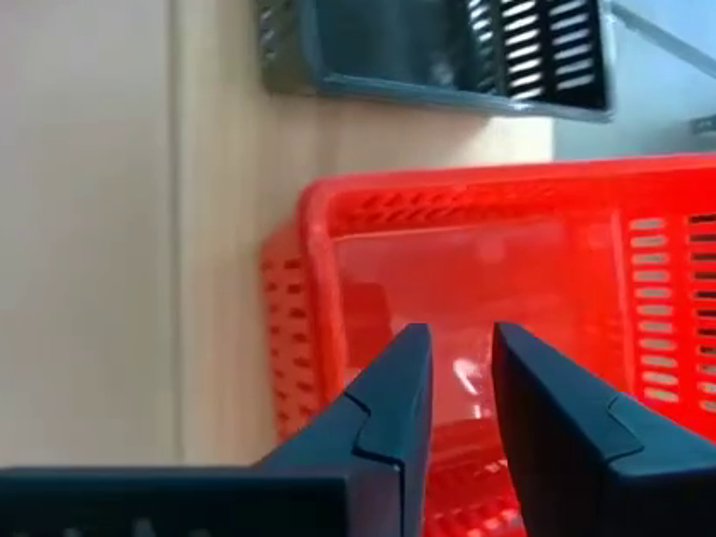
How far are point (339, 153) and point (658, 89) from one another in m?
2.70

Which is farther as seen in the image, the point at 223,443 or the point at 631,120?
the point at 631,120

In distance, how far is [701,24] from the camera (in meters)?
2.59

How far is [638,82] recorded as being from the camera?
2.30m

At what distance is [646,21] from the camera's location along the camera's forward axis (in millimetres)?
2319

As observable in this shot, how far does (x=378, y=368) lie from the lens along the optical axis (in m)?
0.08

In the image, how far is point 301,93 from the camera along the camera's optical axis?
19.6 cm

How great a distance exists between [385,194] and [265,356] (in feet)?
0.25

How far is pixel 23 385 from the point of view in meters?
0.29

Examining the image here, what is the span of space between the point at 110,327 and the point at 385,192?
21.1 centimetres

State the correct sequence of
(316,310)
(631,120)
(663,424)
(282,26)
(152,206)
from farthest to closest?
(631,120) → (152,206) → (282,26) → (316,310) → (663,424)

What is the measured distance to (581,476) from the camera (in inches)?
2.54

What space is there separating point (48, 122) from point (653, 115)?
2620mm

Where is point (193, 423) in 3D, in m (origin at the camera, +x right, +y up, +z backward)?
(-0.052, -0.049, -0.185)

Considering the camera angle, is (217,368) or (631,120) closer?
(217,368)

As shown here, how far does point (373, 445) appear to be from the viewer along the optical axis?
62 mm

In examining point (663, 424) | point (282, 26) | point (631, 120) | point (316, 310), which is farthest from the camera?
point (631, 120)

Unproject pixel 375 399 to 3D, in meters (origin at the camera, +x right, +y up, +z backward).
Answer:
(0.002, -0.017, -0.073)

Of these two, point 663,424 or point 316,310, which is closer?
point 663,424

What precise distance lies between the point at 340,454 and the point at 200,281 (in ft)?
0.45

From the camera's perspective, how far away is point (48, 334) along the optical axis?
29.3 centimetres

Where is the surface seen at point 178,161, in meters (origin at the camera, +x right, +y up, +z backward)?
(-0.057, 0.034, -0.187)

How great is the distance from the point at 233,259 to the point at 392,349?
0.373 feet
